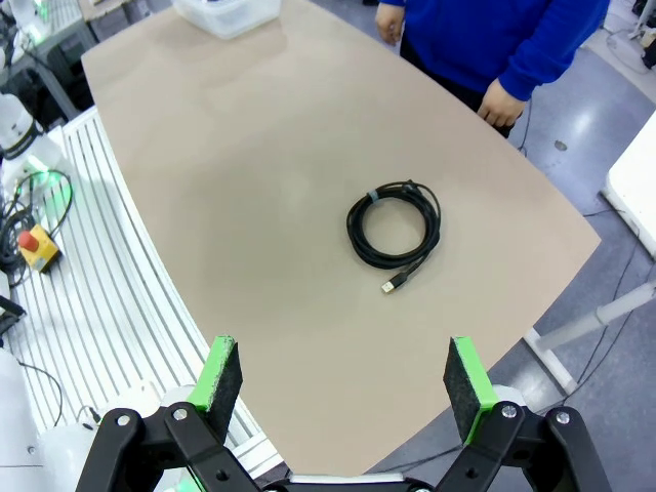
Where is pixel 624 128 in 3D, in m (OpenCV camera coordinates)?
(2.003, -0.836, 1.844)

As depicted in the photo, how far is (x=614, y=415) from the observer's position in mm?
1126

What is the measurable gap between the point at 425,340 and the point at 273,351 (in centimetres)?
19.6

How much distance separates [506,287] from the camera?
486 mm

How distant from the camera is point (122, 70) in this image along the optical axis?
0.729 metres

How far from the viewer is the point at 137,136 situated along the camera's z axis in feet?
2.039

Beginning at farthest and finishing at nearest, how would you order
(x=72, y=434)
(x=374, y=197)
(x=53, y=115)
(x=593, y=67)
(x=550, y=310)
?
(x=593, y=67), (x=53, y=115), (x=550, y=310), (x=374, y=197), (x=72, y=434)

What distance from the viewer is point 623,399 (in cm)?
115.0

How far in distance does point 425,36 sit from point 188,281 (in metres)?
0.766

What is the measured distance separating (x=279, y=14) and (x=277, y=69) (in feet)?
0.816

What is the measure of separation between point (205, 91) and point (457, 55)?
1.854 ft

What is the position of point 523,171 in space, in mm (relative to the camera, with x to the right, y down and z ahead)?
(334, -138, 573)

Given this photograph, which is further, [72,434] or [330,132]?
[330,132]

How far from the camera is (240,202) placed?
1.803 feet

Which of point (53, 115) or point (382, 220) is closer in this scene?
point (382, 220)

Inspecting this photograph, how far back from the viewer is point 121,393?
21.92 inches

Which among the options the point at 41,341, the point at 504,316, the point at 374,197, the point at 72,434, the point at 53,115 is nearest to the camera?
the point at 72,434

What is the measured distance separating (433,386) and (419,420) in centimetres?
4.6

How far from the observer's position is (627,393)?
3.799 ft

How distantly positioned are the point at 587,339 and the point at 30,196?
2.019m

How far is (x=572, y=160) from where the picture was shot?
171.1 cm

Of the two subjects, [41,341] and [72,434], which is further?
[41,341]

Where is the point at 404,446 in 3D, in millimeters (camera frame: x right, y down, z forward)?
(261, 698, 1176)
